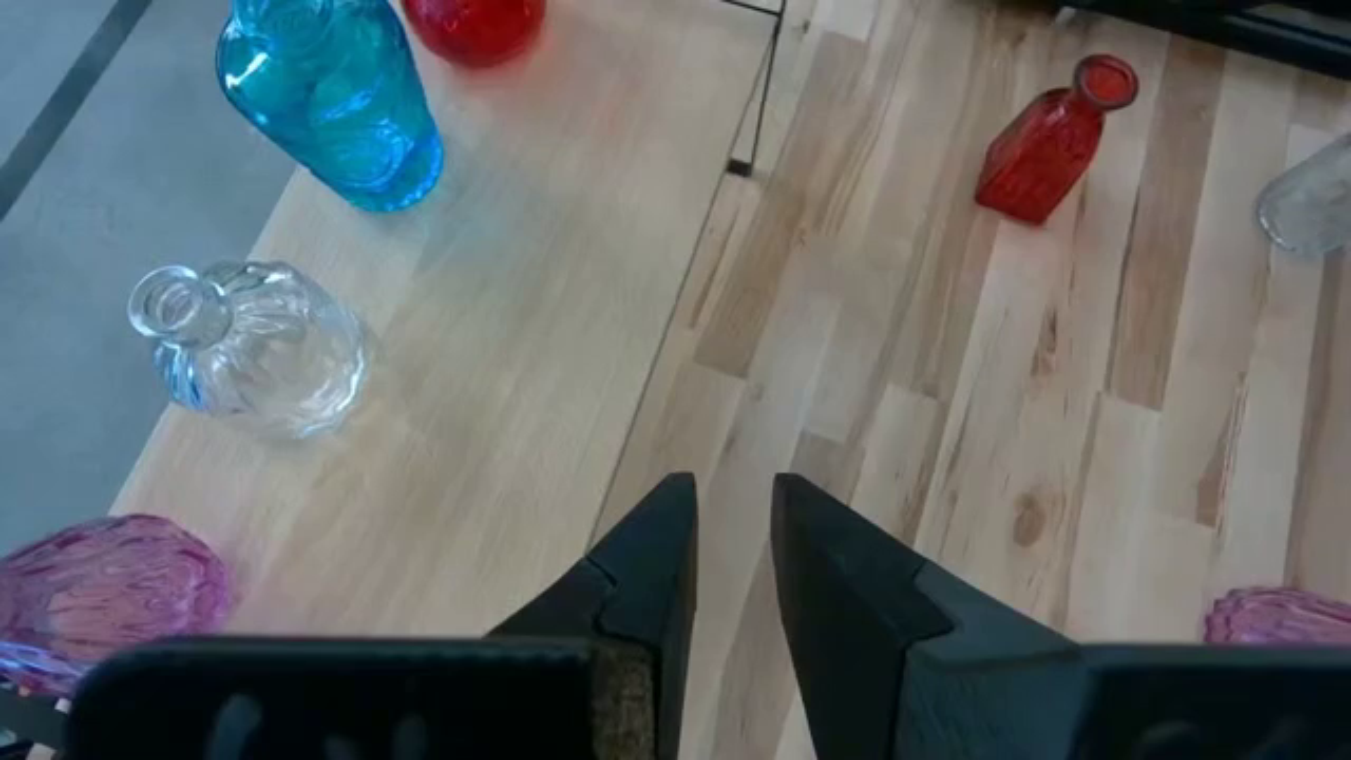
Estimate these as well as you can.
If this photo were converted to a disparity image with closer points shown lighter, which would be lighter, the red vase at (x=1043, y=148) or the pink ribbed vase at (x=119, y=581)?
The pink ribbed vase

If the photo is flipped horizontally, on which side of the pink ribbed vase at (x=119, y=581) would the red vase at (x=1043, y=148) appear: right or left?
Left

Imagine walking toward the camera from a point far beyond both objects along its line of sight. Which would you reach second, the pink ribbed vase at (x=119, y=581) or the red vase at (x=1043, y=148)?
The pink ribbed vase

